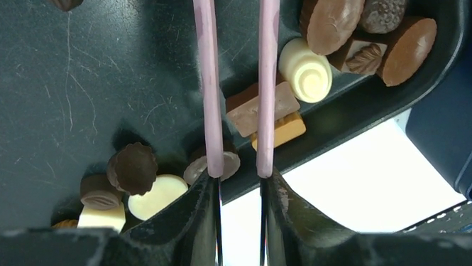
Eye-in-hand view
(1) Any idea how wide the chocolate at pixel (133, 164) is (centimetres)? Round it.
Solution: It measures about 3 centimetres.
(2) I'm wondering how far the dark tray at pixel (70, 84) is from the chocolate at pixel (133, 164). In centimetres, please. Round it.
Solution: They're about 5 centimetres apart.
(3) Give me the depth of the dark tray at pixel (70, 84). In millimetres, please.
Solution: Approximately 149 millimetres.
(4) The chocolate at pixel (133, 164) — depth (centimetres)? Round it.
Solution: Somewhere near 17 centimetres.
